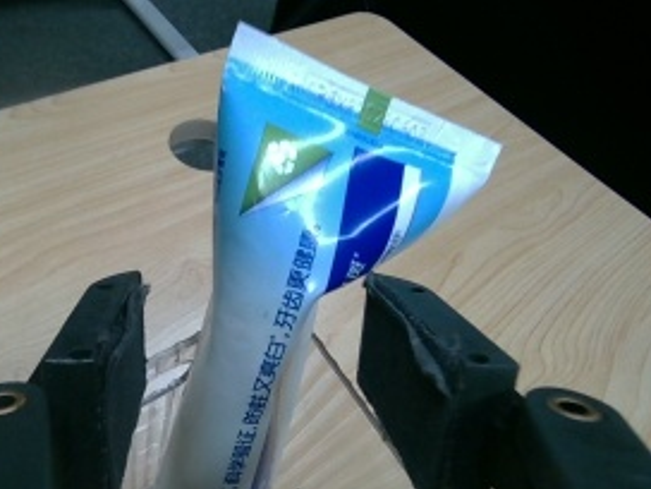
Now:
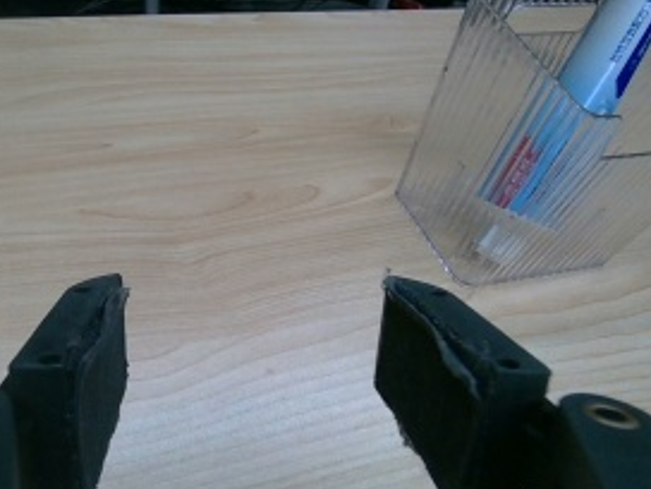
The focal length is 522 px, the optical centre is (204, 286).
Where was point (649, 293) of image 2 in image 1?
out of view
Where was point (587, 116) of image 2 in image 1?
out of view
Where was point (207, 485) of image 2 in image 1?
out of view
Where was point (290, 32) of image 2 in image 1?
out of view
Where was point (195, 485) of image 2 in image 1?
out of view
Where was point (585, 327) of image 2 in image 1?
out of view
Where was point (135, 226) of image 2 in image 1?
out of view
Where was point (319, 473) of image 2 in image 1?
out of view
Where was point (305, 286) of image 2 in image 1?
out of view
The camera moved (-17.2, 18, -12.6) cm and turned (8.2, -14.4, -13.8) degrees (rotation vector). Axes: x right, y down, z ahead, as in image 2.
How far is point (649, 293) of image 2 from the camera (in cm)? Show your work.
In image 1: out of view, so can't triangulate
Depth ≈ 28.3 cm
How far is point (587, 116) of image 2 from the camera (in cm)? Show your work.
In image 1: out of view, so can't triangulate
Depth ≈ 18.9 cm
